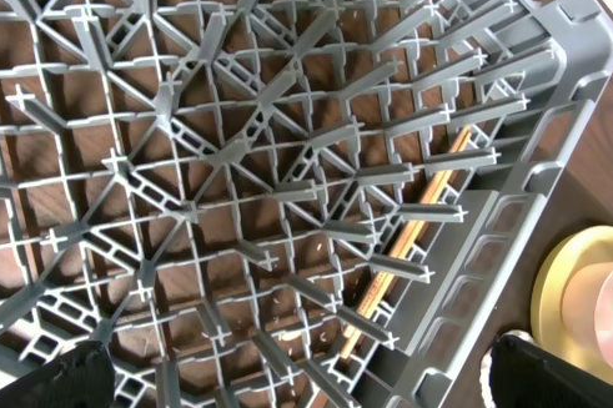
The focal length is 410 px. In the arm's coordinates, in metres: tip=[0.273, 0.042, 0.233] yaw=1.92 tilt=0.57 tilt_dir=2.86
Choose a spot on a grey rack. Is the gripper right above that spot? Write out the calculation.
Grey rack: at (522, 51)
Where the gripper would land: (190, 258)
Gap right in the image ≈ 0.312 m
Gap up in the image ≈ 0.196 m
Image right, in the arm's axes = (cos(yaw), sin(yaw)) = (cos(1.92), sin(1.92)) = (-0.342, 0.940)
Image up, in the arm's axes = (-sin(yaw), cos(yaw)) = (-0.940, -0.342)
Move = gap right × image right + gap up × image up = 0.312 × (-0.342, 0.940) + 0.196 × (-0.940, -0.342) = (-0.291, 0.226) m
Goal = tip + move = (0.273, 0.042) + (-0.291, 0.226) = (-0.018, 0.268) m
Length of the move = √((-0.291)² + 0.226²) = 0.368 m
Lined up (within 0.02 m)? 0.368 ≥ 0.02, so no
